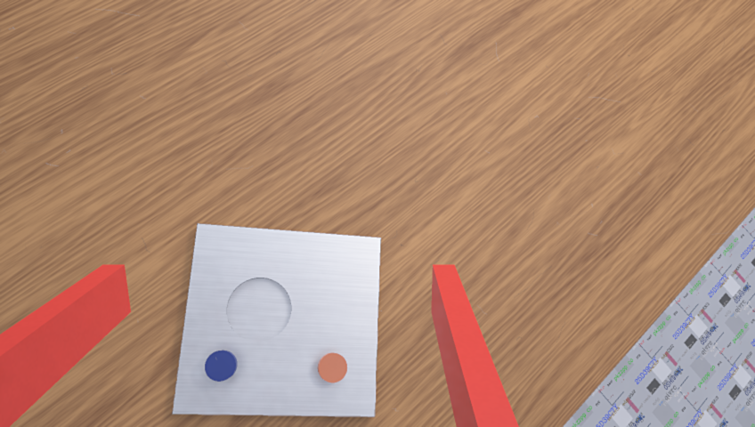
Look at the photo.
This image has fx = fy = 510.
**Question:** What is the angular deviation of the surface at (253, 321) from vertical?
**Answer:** 90 deg

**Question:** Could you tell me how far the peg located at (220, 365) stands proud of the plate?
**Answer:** 1.4 centimeters

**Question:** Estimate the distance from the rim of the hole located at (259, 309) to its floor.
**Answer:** 0.4 centimeters

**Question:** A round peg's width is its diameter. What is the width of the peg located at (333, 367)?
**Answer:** 1.7 centimeters

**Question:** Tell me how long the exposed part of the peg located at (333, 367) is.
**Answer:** 0.8 centimeters

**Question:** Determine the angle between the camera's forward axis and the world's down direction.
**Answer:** 19 deg

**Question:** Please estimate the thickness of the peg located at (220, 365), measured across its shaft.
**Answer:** 1.7 centimeters

